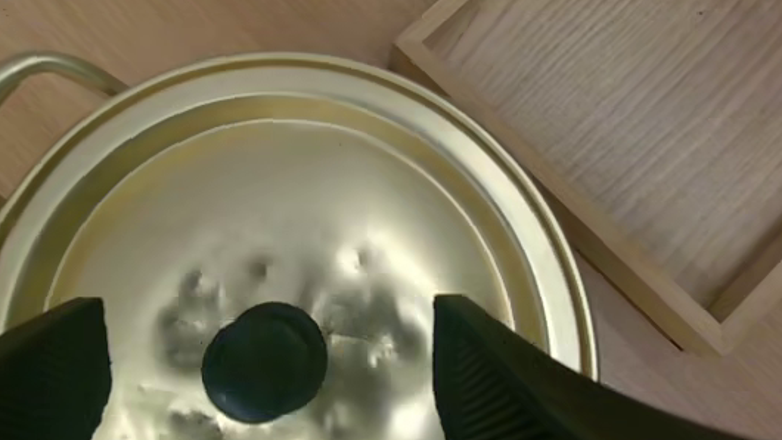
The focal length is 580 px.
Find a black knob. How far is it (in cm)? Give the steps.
Location: (263, 359)
Opposite edges: (207, 392), (322, 335)
Size in pixels = √((322 - 207)² + (392 - 335)²) = 128 px
Real size ≈ 3.0 cm
Depth = focal length × real size / size in pixels = 580 × 3.0 / 128 = 13.6 cm
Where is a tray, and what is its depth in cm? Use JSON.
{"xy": [616, 105], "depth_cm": 22.8}
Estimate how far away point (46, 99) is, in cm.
24.8
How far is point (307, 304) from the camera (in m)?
0.154
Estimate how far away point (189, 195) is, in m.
0.168
